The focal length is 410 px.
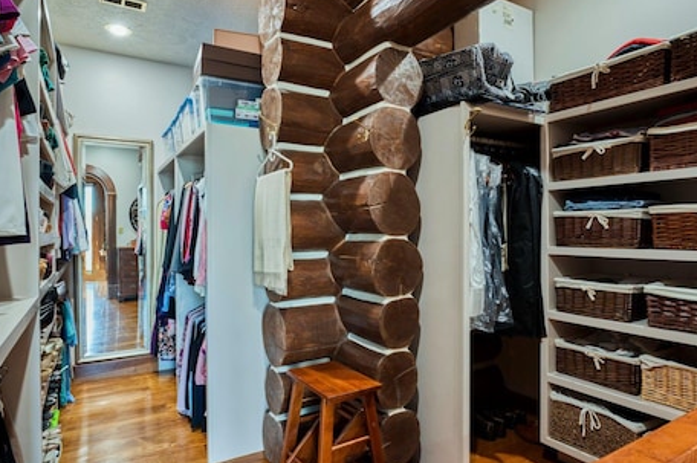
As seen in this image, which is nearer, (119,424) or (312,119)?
(312,119)

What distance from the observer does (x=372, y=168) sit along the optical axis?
185 cm

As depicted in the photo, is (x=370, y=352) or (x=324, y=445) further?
(x=370, y=352)

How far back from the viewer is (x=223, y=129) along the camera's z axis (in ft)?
7.09

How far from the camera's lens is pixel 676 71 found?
5.57ft

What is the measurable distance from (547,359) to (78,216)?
10.3 feet

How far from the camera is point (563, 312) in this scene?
206 centimetres

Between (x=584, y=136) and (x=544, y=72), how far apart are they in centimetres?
87

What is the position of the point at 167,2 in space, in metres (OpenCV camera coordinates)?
(-1.25, -1.57, 2.79)

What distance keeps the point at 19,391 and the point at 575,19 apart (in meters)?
3.32

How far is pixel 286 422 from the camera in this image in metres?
1.93

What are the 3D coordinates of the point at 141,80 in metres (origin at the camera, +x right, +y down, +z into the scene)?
(-1.93, -1.41, 3.78)

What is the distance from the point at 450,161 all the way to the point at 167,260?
2.18m

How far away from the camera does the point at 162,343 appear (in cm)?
357

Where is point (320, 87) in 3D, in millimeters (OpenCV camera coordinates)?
(-146, -728, 2072)

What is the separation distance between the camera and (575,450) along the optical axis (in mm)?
1979

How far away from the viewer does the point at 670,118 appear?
5.82 ft

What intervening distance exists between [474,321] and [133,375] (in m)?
2.92

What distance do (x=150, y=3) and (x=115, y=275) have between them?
2.76 m

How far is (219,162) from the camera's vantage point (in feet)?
7.08

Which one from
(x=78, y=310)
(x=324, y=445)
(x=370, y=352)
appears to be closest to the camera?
(x=324, y=445)

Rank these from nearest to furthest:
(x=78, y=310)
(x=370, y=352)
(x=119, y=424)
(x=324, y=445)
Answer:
(x=324, y=445)
(x=370, y=352)
(x=119, y=424)
(x=78, y=310)
